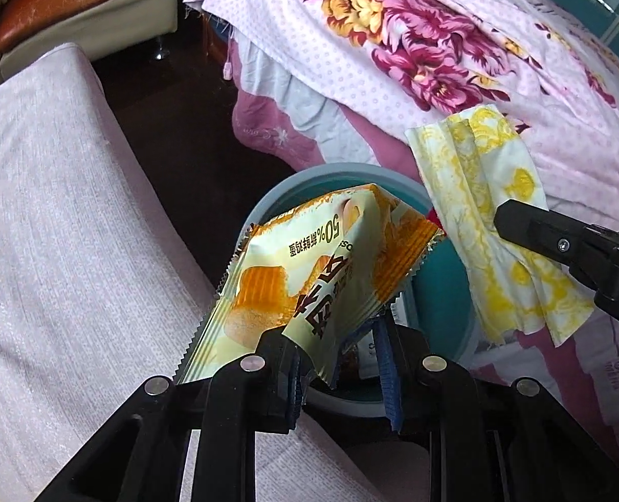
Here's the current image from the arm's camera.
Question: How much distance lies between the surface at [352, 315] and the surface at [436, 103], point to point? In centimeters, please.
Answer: 23.6 cm

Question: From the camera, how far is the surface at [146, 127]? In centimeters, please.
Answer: 84.5 cm

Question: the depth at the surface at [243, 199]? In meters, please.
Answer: 0.825 m

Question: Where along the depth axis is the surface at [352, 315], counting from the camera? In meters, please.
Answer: 0.096 m

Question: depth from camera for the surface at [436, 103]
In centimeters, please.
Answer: 24.5 cm

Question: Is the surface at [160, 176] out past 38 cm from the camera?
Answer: yes

